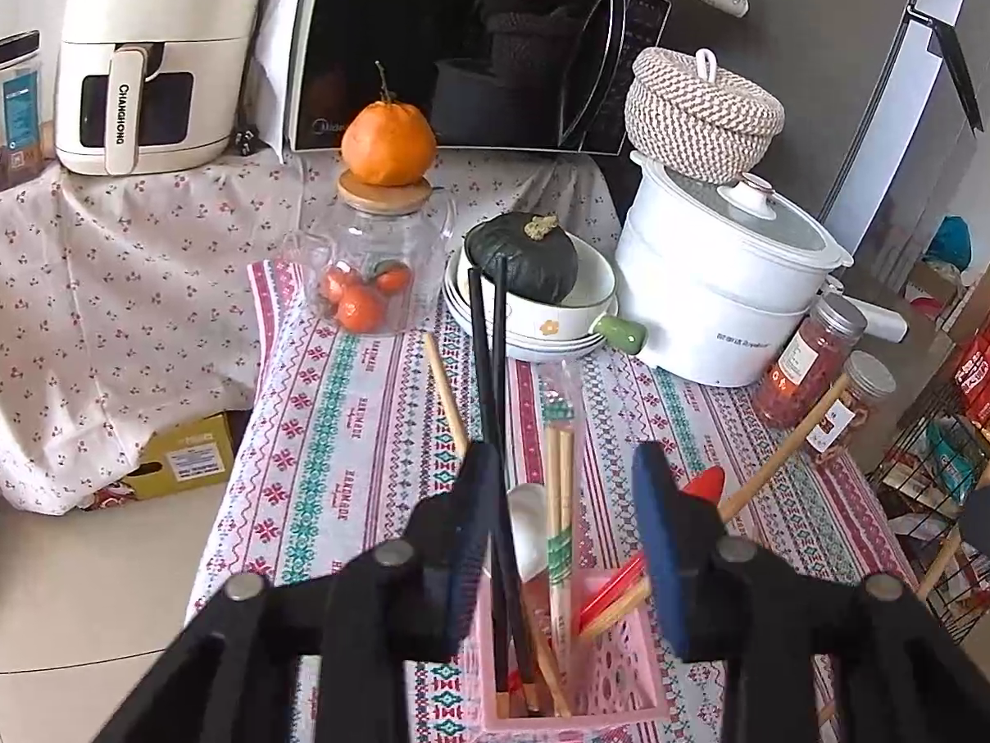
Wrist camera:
**Question:** The pink lattice utensil holder at column 615, row 677 stays put while the green squash is moved to it. Is that move closer to the camera or farther from the camera?
1: farther
2: closer
**Answer:** 2

**Question:** For reaching the green squash, does the pink lattice utensil holder at column 615, row 677 go up or down in the picture?
1: up
2: down
**Answer:** 1

**Question:** Is the green squash narrow enough to fit between gripper fingers that open to 7 inches?
1: No
2: Yes
**Answer:** 2

